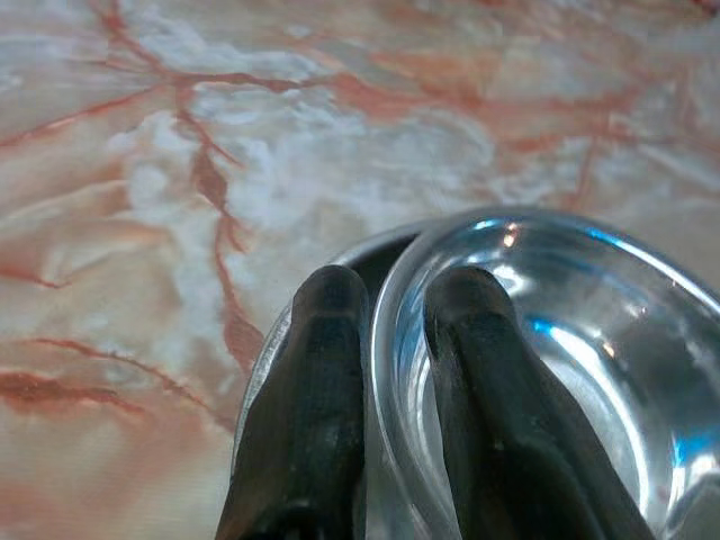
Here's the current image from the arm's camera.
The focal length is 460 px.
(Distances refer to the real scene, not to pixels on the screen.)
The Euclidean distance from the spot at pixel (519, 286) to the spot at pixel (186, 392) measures twelve centimetres.
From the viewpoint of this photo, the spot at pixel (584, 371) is seventeen centimetres away.
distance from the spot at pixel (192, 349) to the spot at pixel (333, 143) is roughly fifteen centimetres
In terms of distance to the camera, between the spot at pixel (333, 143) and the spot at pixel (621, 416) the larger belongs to the spot at pixel (333, 143).
